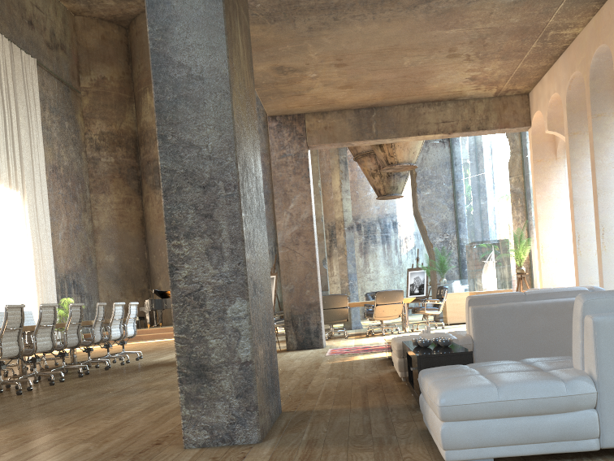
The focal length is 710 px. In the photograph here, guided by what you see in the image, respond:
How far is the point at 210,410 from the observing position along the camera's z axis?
157 inches

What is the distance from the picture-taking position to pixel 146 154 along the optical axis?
26.9 meters

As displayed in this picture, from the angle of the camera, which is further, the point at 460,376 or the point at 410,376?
the point at 410,376

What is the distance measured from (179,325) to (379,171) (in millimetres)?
17102

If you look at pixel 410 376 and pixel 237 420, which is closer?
pixel 237 420

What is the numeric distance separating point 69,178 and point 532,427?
76.8ft

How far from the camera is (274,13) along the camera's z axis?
7924 millimetres

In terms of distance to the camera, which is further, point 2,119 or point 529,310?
point 2,119

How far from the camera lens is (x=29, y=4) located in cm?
2311

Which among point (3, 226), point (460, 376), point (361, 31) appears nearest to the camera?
point (460, 376)

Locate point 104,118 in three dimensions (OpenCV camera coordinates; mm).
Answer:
(-7291, -3976, 26854)

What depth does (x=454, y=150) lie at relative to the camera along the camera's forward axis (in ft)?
91.3

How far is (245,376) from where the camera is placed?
4.01 m

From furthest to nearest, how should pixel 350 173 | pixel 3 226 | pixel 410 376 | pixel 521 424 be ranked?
pixel 350 173 > pixel 3 226 > pixel 410 376 > pixel 521 424

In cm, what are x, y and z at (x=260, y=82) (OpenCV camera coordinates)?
(-64, -202, 1022)

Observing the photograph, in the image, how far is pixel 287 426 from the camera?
4445 millimetres

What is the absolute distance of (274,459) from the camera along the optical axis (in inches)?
138

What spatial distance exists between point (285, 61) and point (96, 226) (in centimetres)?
1833

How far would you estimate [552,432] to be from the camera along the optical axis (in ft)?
9.62

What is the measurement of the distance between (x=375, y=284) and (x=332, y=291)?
1.57 metres

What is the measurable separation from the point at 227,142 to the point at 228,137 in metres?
0.03

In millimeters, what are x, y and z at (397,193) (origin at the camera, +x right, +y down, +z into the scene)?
(2649, -1073, 21010)

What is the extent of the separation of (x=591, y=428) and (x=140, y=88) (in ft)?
85.1
